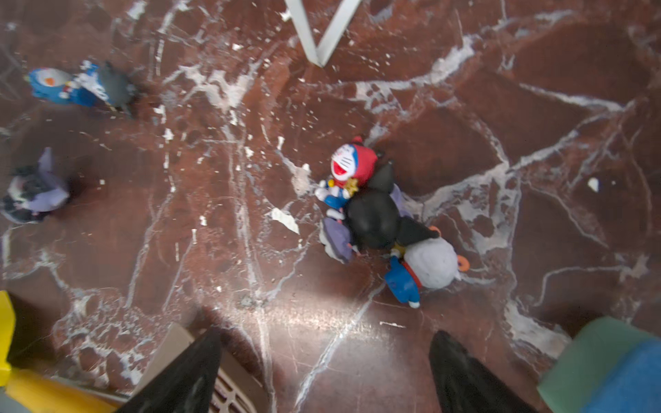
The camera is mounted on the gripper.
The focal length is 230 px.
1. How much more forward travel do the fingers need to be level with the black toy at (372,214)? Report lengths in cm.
Close to 6.3 cm.
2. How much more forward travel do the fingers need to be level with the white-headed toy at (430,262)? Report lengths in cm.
Close to 4.5 cm.
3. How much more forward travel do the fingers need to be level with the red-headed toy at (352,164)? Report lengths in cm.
Close to 8.2 cm.
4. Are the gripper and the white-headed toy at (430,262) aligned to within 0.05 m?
no
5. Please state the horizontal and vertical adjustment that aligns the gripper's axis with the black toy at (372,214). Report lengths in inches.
The in-plane displacement from the gripper axis to the black toy at (372,214) amounts to 1.3 in to the right and 0.8 in up.
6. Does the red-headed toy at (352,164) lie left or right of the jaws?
The answer is right.
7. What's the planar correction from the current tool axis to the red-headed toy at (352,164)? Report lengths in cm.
Move the gripper 2.1 cm to the right and 4.4 cm up.
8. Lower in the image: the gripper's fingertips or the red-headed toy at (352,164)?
In the image, the gripper's fingertips appear lower than the red-headed toy at (352,164).
